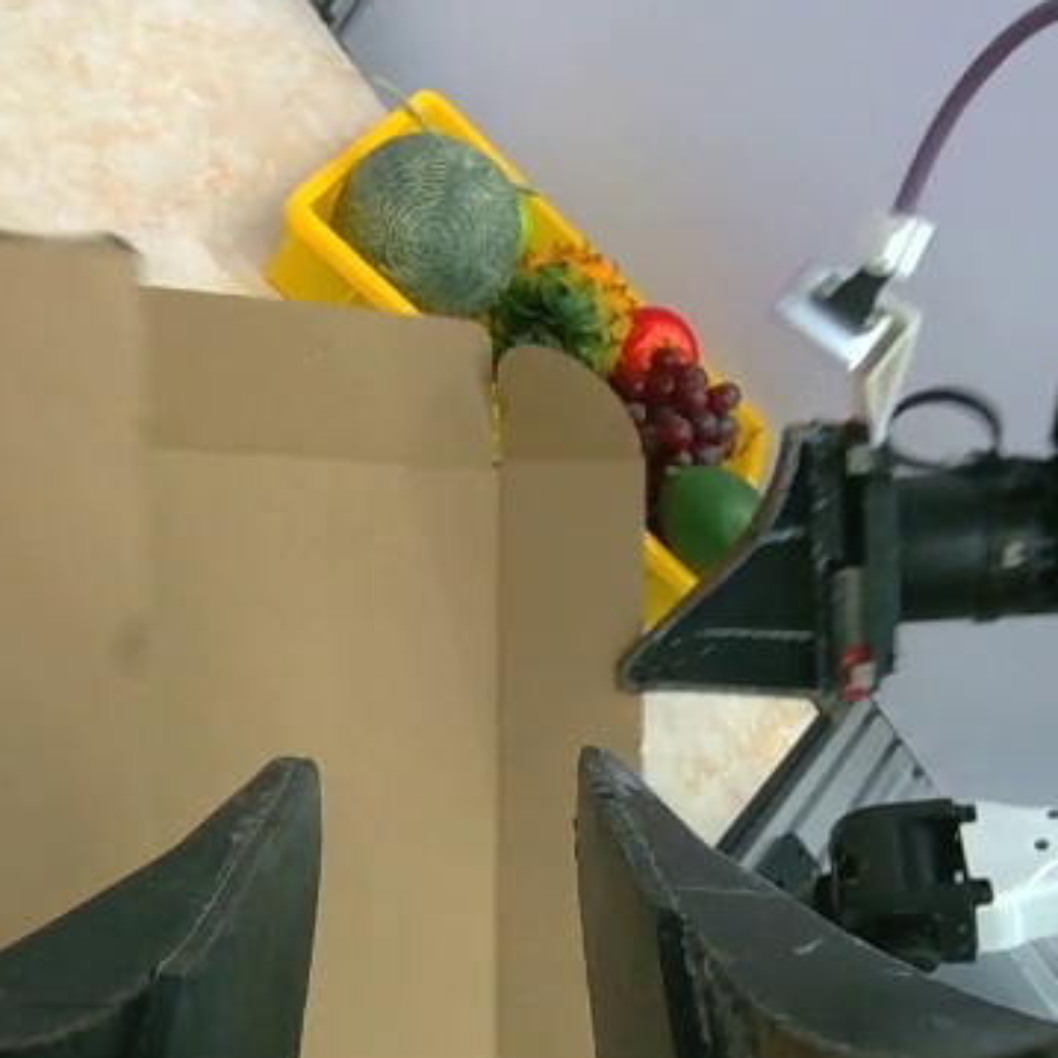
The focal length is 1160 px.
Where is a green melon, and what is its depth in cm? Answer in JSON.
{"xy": [425, 204], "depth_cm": 67.7}
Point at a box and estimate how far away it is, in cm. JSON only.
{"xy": [313, 269], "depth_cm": 69.4}
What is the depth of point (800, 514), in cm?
41.9
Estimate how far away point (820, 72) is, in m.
0.79
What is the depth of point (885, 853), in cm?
60.4
